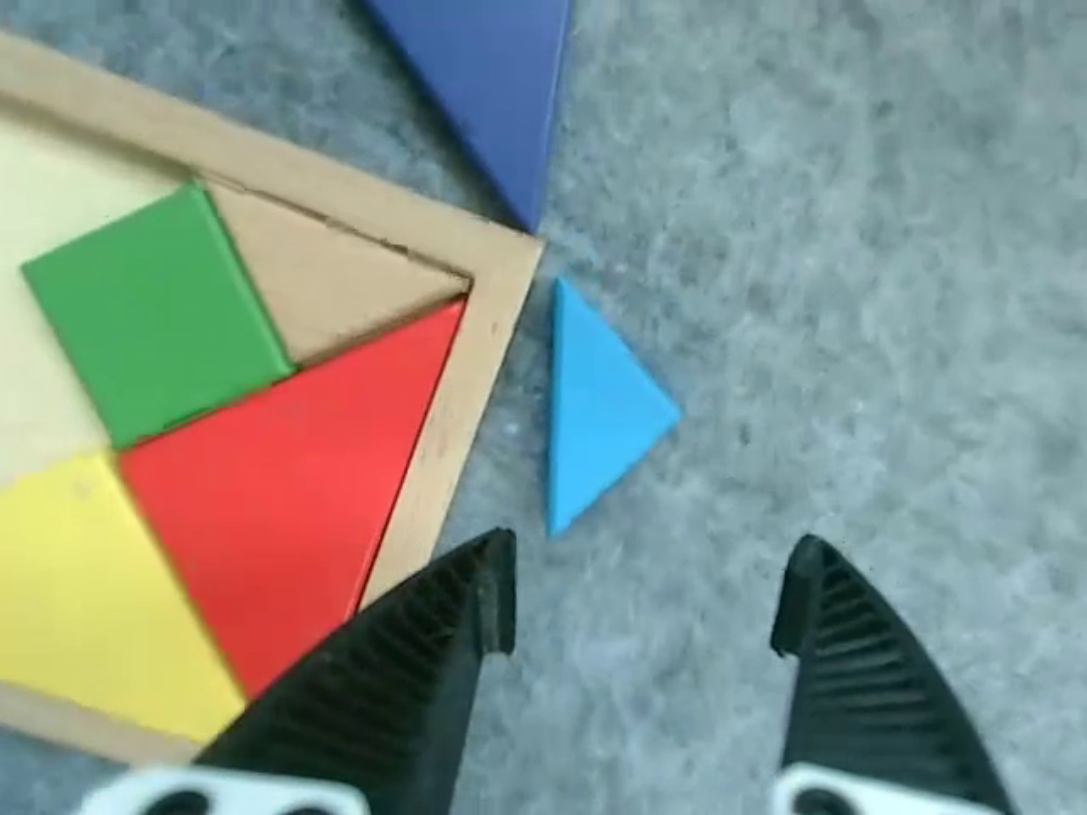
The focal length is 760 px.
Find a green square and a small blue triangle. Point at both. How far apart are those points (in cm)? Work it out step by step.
Green square: pixel (148, 301), depth ≈ 13.1 cm
Small blue triangle: pixel (608, 408), depth ≈ 13.9 cm
Difference in the image plane ≈ 8.1 cm
Depth difference = 13.9 - 13.1 = 0.8 cm
Straight-line distance = √(difference in the image plane² + depth difference²) = √(8.1² + 0.8²) = 8.1 cm
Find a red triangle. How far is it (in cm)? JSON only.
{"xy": [265, 500], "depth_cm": 13.9}
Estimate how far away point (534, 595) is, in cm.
15.3
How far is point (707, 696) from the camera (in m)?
0.16
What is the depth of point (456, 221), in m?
0.13
